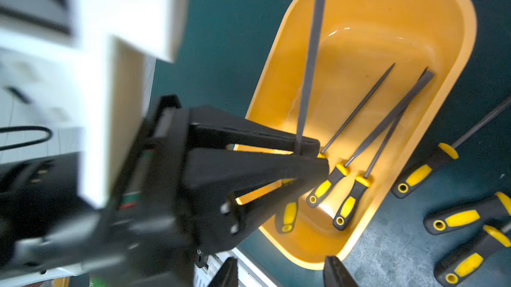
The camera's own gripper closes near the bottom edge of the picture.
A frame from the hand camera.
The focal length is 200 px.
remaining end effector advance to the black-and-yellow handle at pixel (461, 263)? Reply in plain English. 5.6 centimetres more.
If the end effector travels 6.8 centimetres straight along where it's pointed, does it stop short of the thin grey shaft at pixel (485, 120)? Yes.
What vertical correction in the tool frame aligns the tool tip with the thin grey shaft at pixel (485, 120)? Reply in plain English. Offset is 4.0 centimetres up.
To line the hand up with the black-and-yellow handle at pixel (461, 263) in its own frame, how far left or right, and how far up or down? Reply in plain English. It's 16.4 centimetres right and 6.4 centimetres down in the gripper's frame.
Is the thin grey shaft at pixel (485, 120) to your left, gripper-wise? No.
